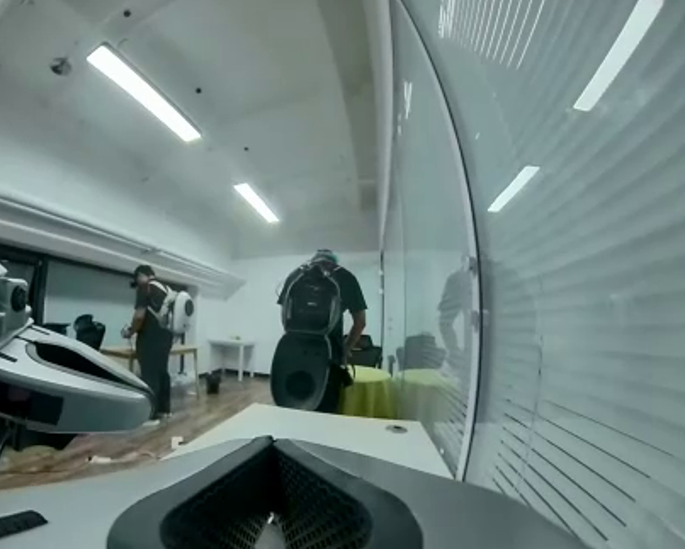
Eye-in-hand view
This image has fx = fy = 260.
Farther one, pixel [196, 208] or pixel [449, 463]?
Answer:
Pixel [196, 208].
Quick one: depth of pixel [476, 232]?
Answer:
51 cm.
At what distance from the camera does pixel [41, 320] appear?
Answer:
128 cm.
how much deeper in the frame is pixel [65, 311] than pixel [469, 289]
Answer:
101 cm.
